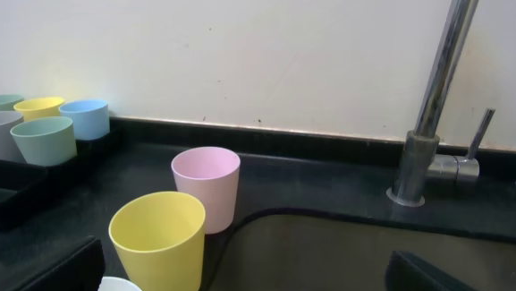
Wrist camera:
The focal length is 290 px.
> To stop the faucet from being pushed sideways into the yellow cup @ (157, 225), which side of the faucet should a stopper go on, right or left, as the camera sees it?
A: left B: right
A
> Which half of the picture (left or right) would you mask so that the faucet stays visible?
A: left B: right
A
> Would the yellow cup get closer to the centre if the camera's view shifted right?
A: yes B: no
B
